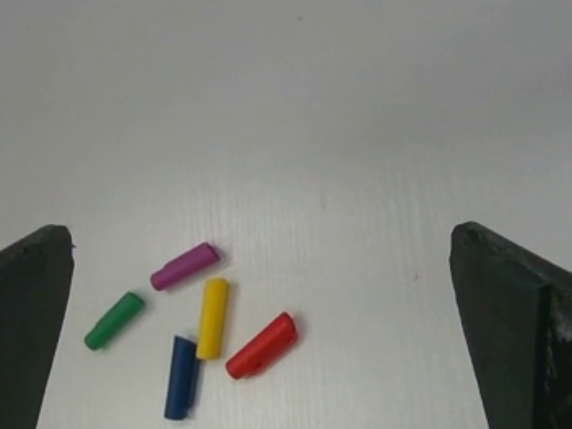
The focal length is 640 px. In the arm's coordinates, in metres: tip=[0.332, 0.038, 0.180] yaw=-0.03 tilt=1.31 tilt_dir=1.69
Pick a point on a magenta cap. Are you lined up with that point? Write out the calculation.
Magenta cap: at (205, 254)
Where the gripper would land if lowered vertically: (443, 323)
Error right in the image ~ -0.119 m
Error up in the image ~ 0.044 m
Image right, in the arm's axes = (cos(yaw), sin(yaw)) = (cos(-0.03), sin(-0.03)) = (1.000, -0.030)
Image up, in the arm's axes = (-sin(yaw), cos(yaw)) = (0.030, 1.000)
Move = error right * image right + error up * image up = -0.119 * (1.000, -0.030) + 0.044 * (0.030, 1.000) = (-0.118, 0.048) m
New position = tip + move = (0.332, 0.038) + (-0.118, 0.048) = (0.214, 0.086) m
Length of the move = sqrt((-0.118)**2 + 0.048**2) = 0.127 m
Lined up (within 0.02 m)? 0.127 >= 0.02, so no
